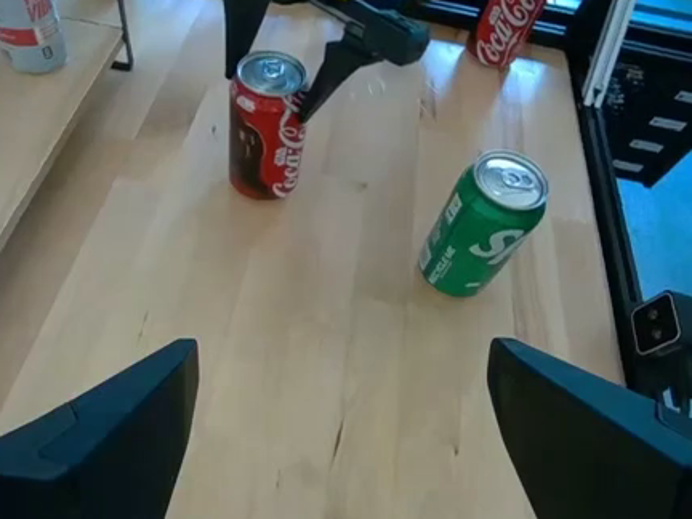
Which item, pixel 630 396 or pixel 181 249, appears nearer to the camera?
pixel 630 396

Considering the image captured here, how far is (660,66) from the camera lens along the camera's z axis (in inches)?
28.54

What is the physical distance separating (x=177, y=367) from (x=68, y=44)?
20.74 inches

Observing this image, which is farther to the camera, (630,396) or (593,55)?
(593,55)

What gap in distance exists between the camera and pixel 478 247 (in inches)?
15.68

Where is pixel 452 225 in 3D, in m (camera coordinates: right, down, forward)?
(0.079, -0.026, 0.402)

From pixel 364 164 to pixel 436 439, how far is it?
27.6cm

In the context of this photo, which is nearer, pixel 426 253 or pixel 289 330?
pixel 289 330

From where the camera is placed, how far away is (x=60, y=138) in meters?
0.42

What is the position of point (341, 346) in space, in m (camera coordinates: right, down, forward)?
(-0.004, 0.070, 0.418)

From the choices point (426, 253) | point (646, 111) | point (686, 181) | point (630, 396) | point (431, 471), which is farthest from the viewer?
point (686, 181)

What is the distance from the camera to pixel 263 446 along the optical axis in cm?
36.3

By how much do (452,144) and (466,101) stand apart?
0.08 metres

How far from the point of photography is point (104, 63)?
1.600 feet

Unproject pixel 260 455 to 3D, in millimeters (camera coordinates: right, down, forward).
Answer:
(-61, 139, 359)

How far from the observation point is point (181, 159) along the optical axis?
49.4 cm

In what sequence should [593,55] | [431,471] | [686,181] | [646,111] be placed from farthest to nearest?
[686,181] → [646,111] → [593,55] → [431,471]

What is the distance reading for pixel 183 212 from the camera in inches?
18.08

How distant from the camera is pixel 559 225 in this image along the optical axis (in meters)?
0.54

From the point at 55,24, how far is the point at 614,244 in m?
0.56

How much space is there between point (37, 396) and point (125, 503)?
34.4 cm

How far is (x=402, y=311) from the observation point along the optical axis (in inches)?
17.62
